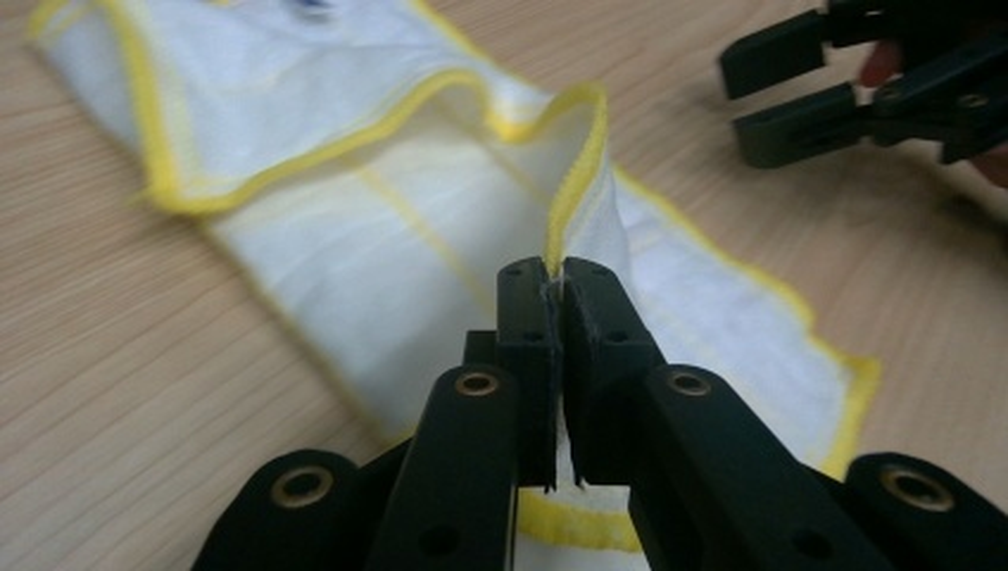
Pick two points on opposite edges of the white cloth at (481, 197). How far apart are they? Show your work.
Actual size: about 12.5 cm
Edge pixels: (320, 361), (594, 84)
Apparent size = sqrt((594 - 320)^2 + (361 - 84)^2) = 390 px
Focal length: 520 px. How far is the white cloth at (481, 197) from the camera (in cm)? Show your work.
Distance = focal length * actual size / apparent size = 520 * 12.5 / 390 = 16.7 cm
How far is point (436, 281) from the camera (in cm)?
15.7
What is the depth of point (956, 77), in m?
0.158
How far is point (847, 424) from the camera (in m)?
0.163
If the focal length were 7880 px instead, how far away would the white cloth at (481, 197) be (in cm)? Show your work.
Distance = focal length * actual size / apparent size = 7880 * 12.5 / 390 = 252.6 cm
